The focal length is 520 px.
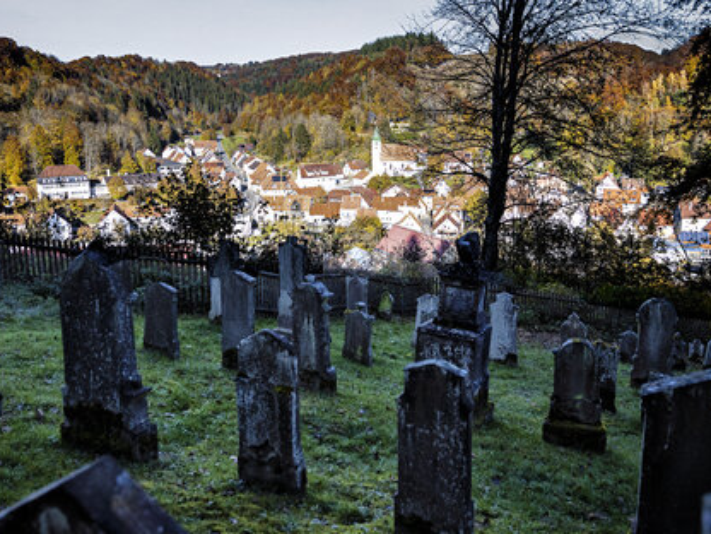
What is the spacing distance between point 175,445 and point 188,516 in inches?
67.0

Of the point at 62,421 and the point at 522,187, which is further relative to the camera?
the point at 522,187

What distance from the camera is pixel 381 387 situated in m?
9.42

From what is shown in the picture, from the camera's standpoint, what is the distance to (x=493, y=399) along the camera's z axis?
374 inches

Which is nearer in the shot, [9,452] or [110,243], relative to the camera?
[9,452]

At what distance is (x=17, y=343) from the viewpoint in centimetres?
925

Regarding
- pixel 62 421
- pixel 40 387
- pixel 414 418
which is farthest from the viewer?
pixel 40 387

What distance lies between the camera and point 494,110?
521 inches

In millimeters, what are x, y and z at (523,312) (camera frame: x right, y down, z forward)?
(6131, 1646, 18879)

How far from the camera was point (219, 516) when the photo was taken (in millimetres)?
4423

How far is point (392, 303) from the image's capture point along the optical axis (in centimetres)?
1799

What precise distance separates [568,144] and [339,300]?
848 cm

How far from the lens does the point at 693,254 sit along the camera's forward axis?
117 ft

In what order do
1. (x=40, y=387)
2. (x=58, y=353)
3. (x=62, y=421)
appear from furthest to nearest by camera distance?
(x=58, y=353), (x=40, y=387), (x=62, y=421)

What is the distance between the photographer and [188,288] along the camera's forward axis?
13.9m

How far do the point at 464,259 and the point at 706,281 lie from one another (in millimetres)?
14583

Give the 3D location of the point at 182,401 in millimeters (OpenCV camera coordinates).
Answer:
(-2429, 1879, 7203)

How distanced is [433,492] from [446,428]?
1.98ft

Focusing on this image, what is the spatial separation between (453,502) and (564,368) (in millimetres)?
3260

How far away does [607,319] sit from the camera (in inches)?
717

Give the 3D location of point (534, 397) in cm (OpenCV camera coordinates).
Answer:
(340, 248, 986)

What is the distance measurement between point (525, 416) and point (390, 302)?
9641mm

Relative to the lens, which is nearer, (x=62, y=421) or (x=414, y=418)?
(x=414, y=418)
